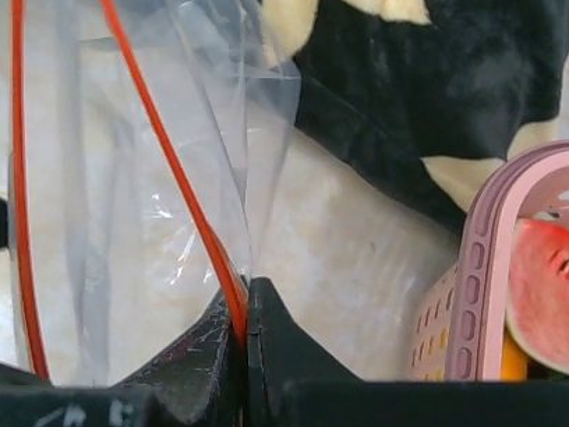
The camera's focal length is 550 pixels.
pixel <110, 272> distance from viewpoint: 38 cm
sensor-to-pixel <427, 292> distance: 40 cm
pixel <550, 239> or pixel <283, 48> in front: Pixel <550, 239>
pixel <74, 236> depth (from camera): 38 cm
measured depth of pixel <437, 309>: 32 cm
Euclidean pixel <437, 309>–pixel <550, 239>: 7 cm
